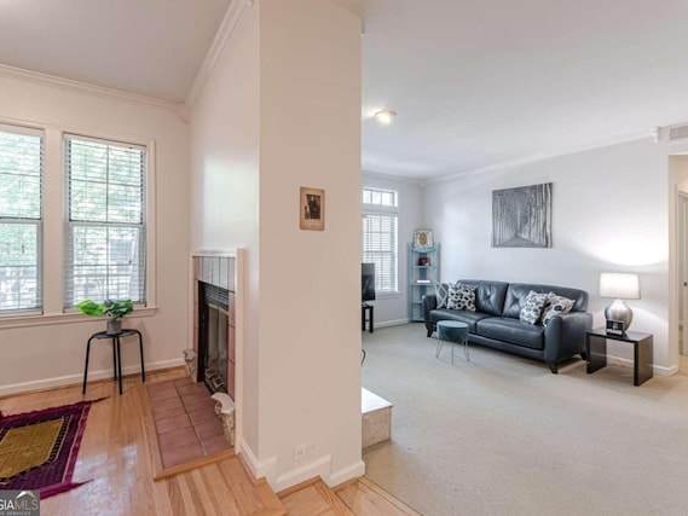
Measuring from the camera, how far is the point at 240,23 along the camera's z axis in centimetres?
197

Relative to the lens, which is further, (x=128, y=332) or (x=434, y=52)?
(x=128, y=332)

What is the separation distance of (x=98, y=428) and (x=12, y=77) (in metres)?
2.90

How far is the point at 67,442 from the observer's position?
6.97 ft

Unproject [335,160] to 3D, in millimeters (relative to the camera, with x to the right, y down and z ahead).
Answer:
(-47, -562, 1919)

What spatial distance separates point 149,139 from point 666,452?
195 inches

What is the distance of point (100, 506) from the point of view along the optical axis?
1.58 meters

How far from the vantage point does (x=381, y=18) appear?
6.61ft

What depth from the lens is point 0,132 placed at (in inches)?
110

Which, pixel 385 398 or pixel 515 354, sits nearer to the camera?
pixel 385 398

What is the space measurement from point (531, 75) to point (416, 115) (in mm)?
1081

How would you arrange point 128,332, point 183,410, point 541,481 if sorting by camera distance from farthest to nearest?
point 128,332, point 183,410, point 541,481

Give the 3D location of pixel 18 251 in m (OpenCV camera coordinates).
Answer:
(-2.74, -0.05, 2.87)

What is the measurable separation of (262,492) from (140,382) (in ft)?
6.83

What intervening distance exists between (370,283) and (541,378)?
8.60 feet

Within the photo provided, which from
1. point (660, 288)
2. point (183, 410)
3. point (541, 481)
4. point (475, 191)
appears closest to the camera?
point (541, 481)

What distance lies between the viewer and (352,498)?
6.04 feet

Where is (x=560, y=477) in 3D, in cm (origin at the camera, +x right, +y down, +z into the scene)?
(131, 133, 201)

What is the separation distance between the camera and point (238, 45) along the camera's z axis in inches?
78.7

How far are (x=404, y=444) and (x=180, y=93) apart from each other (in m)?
3.60

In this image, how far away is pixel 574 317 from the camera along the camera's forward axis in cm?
389

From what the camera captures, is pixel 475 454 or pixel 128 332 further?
pixel 128 332

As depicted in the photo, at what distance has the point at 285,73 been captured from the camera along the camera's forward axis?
5.73 feet
